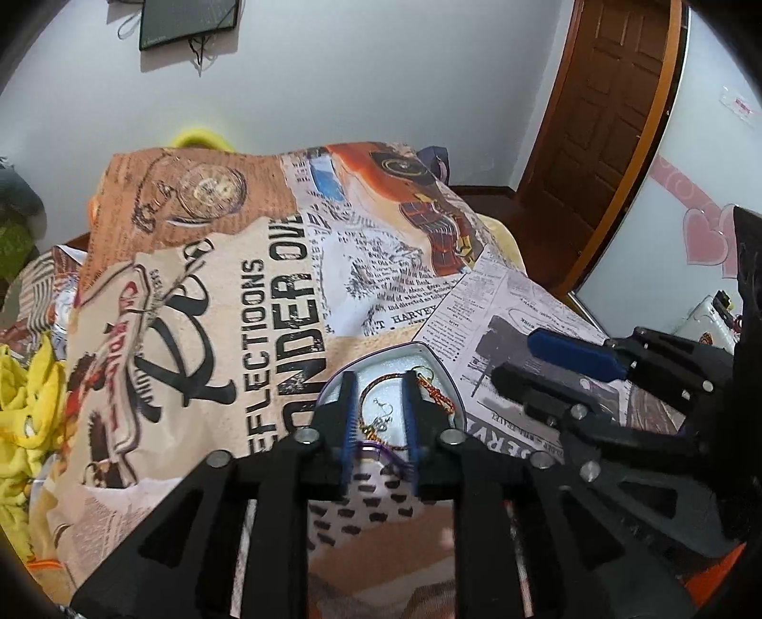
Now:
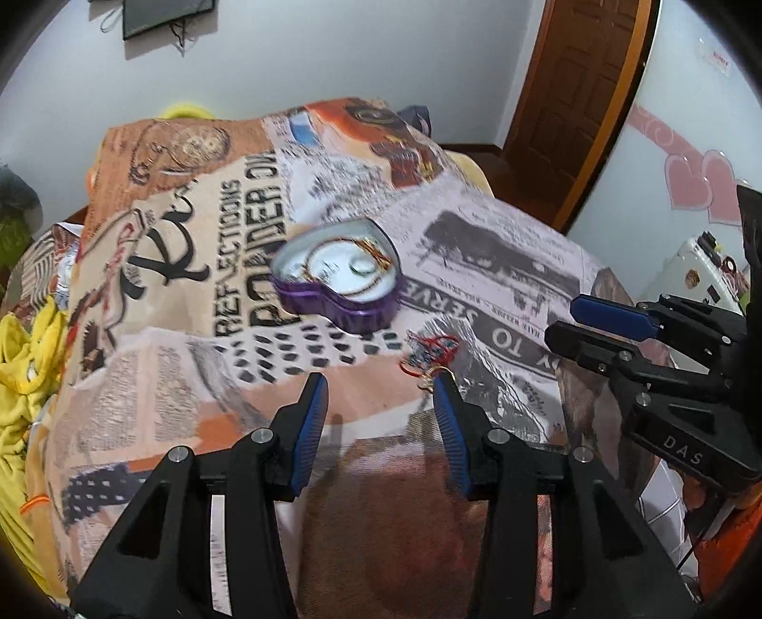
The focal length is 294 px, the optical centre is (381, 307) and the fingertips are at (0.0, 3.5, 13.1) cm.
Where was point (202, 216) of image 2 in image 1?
[220, 307]
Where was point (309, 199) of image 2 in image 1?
[347, 298]
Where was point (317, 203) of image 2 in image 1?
[357, 305]
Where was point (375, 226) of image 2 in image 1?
[428, 350]
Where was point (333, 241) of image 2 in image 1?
[386, 378]
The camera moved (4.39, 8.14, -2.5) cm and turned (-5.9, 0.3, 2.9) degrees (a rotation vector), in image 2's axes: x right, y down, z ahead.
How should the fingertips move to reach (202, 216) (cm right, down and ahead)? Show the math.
In image 1: (220, 307)
Lens distortion: too large to triangulate
Estimated depth ≈ 26.1 cm
Right of the camera ≈ -19.2 cm
Down from the camera ≈ -9.7 cm
From the fingertips = (right, down, depth) - fingertips = (-19.2, -9.7, 26.1) - (0.0, 3.5, 13.1) = (-19.2, -13.2, 13.0) cm
Between the fingers? no
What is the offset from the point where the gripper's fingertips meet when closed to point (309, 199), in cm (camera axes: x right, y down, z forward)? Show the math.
In image 1: (347, 298)
Lens distortion: too large to triangulate
Estimated depth ≈ 29.1 cm
Right of the camera ≈ -7.7 cm
Down from the camera ≈ -11.5 cm
From the fingertips = (right, down, depth) - fingertips = (-7.7, -11.5, 29.1) - (0.0, 3.5, 13.1) = (-7.7, -15.0, 16.0) cm
Between the fingers? no
